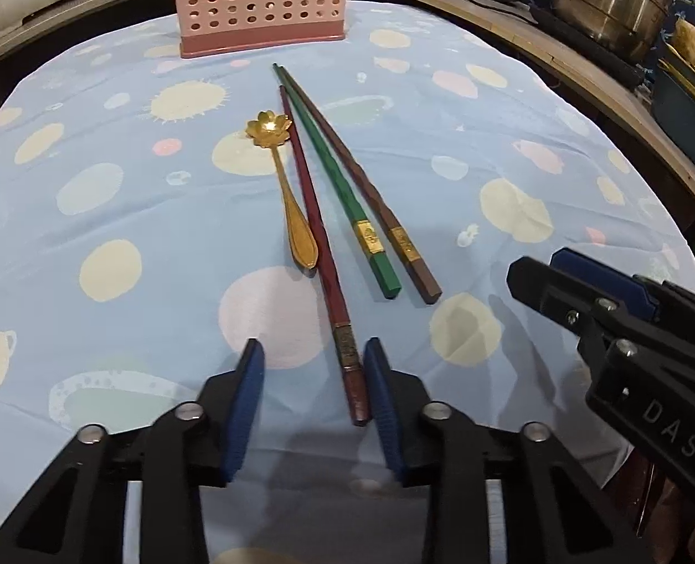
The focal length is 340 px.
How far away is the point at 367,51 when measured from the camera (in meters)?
0.297

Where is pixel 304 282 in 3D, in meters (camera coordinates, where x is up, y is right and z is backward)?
(0.000, -0.019, -0.146)

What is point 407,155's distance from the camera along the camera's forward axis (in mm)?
202

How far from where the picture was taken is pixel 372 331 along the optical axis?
0.138 metres

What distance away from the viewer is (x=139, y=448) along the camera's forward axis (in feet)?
0.214

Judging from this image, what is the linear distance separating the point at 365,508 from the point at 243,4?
389 mm

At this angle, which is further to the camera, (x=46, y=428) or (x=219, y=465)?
(x=46, y=428)

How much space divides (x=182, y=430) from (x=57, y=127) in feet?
0.944

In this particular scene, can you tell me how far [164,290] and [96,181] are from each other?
102 mm

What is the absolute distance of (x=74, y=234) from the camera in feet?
0.458

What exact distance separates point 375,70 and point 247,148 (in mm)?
165

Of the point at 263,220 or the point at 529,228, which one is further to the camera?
the point at 529,228

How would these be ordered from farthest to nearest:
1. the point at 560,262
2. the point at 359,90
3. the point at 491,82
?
the point at 491,82, the point at 359,90, the point at 560,262

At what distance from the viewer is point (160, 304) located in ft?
0.427

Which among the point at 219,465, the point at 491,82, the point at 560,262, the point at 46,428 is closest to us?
the point at 219,465

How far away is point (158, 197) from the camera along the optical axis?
160 mm

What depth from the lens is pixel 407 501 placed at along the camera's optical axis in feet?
0.339

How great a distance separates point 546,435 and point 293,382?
8.9 cm

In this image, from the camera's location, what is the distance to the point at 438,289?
148 millimetres

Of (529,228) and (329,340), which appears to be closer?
(329,340)

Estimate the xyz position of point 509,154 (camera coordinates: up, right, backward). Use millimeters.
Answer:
(93, 126, -225)

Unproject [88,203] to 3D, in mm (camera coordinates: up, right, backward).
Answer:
(43, -149, -151)

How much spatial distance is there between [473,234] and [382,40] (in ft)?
0.976
